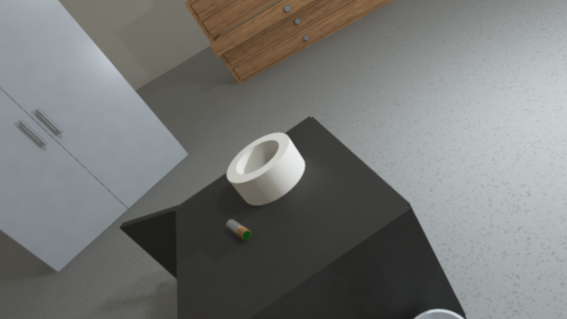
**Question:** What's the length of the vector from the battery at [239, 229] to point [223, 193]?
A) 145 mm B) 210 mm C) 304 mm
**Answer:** A) 145 mm

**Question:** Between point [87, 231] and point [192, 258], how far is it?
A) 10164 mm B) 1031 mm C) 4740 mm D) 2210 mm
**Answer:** B) 1031 mm

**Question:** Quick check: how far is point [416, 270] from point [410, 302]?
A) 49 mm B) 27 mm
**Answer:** A) 49 mm

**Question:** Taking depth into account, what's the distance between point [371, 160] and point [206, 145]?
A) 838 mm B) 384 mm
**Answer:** A) 838 mm

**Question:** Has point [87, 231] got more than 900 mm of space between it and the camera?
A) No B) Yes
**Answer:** B) Yes

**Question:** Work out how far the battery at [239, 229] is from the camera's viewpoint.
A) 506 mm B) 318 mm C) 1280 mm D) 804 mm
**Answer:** A) 506 mm

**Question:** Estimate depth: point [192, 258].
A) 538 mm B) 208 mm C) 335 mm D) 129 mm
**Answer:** A) 538 mm

